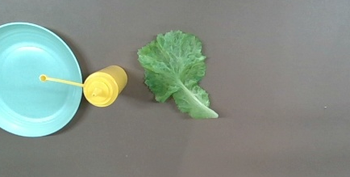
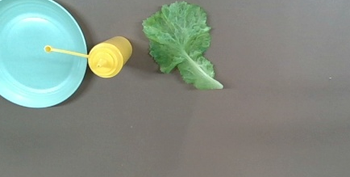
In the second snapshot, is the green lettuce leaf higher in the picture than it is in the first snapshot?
yes
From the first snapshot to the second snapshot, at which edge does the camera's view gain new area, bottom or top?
bottom
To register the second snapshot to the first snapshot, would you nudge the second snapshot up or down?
down
